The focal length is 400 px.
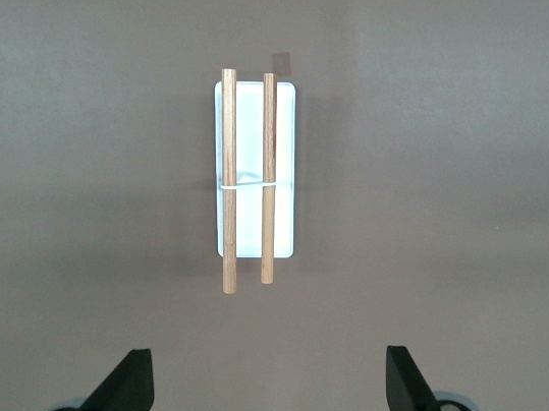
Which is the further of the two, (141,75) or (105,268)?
(105,268)

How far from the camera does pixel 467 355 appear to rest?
592 mm

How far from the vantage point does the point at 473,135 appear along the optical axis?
1.748 feet

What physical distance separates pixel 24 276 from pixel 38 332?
87 mm

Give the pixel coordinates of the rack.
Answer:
(256,176)

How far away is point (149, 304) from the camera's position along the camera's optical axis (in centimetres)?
58.4

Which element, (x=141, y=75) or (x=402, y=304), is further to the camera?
(x=402, y=304)

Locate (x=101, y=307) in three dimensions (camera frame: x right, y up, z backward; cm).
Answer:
(-25.1, -14.9, -58.6)

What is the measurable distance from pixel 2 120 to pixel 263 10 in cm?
37.4

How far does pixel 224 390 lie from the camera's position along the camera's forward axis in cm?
60.8

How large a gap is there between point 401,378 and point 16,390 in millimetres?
685

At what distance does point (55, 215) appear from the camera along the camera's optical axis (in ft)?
1.84

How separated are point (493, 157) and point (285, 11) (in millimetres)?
348

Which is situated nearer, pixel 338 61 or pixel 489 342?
pixel 338 61

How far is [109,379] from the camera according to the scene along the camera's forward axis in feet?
0.43

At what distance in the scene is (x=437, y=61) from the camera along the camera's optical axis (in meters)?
0.52

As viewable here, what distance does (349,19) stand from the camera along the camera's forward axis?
51.0 cm

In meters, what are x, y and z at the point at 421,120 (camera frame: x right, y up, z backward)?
(0.202, 0.117, -0.530)
